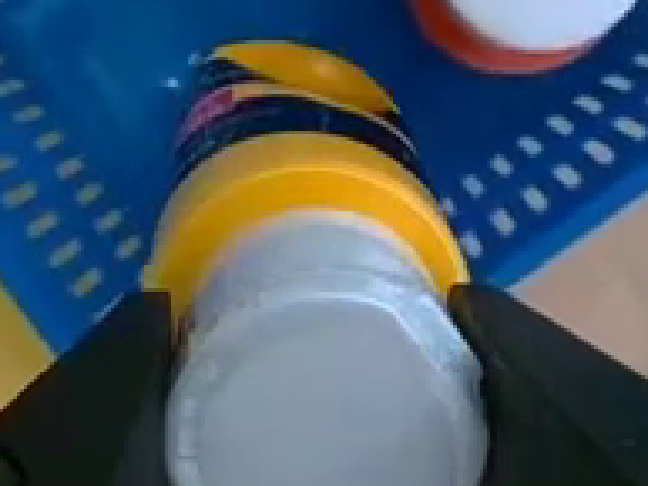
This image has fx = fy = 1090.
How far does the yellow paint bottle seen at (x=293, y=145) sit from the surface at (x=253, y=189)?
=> 0.010 m
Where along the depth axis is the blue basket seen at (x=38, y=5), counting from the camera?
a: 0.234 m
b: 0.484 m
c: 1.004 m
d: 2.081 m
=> a: 0.234 m
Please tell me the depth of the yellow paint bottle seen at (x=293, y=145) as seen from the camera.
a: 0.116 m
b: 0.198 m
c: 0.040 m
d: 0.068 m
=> a: 0.116 m
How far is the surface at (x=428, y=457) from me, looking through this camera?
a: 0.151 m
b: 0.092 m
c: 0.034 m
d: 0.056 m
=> b: 0.092 m
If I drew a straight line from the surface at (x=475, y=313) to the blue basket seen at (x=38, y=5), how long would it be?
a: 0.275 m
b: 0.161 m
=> b: 0.161 m
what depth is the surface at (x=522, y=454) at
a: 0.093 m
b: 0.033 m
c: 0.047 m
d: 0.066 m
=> a: 0.093 m
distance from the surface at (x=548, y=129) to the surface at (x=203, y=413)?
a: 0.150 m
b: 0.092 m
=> a: 0.150 m
